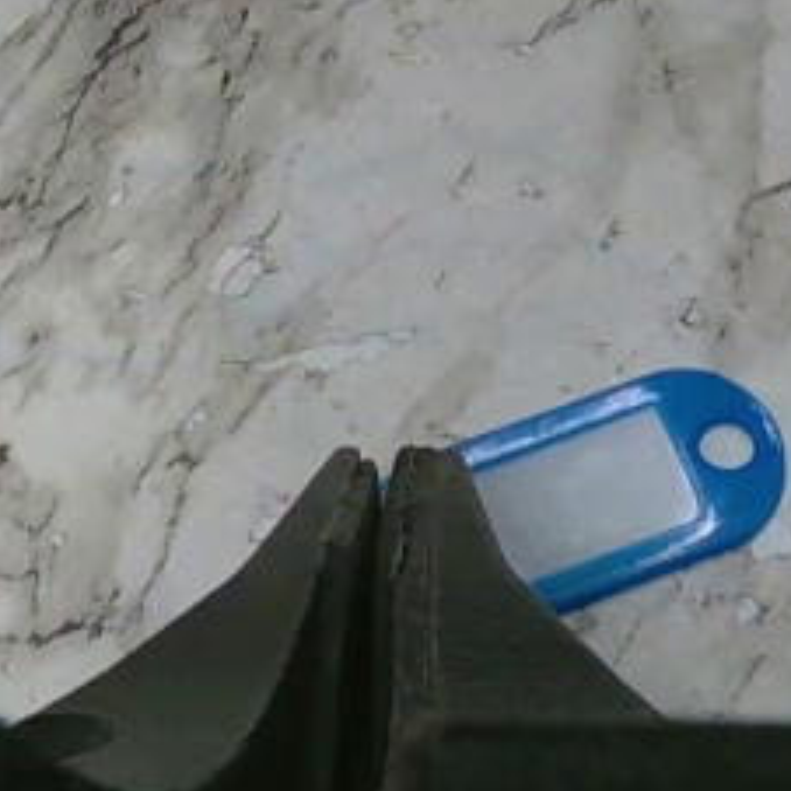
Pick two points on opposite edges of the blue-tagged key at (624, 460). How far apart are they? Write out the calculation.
Physical size ≈ 2.2 cm
Edges: (600, 394), (666, 572)
Apparent size = sqrt((666 - 600)^2 + (572 - 394)^2) = 190 px
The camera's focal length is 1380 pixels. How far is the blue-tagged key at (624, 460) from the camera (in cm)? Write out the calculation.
Distance from the camera = focal length * physical size / apparent size = 1380 * 2.2 / 190 = 16.0 cm
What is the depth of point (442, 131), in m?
0.179
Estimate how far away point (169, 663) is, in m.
0.088
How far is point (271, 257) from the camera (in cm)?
17.3
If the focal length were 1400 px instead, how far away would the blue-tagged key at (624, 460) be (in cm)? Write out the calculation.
Distance from the camera = focal length * physical size / apparent size = 1400 * 2.2 / 190 = 16.2 cm
